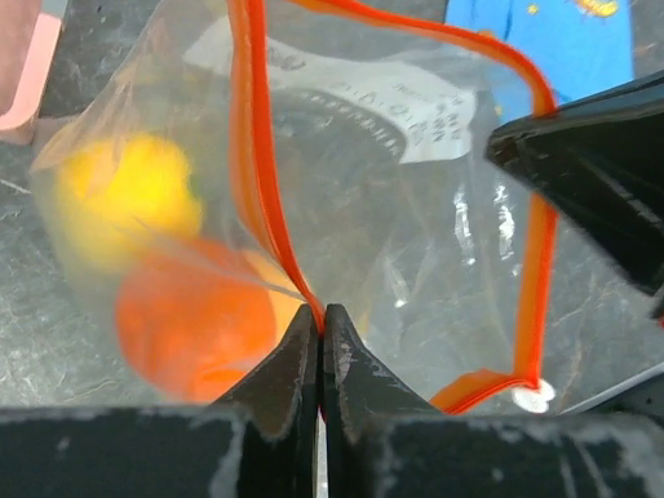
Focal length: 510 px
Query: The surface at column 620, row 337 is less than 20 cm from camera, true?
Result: no
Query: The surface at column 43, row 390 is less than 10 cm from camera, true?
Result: no
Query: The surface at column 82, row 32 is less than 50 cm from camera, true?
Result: yes
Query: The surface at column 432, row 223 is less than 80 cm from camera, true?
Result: yes
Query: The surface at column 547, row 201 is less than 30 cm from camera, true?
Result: yes
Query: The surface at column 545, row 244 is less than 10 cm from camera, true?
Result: no
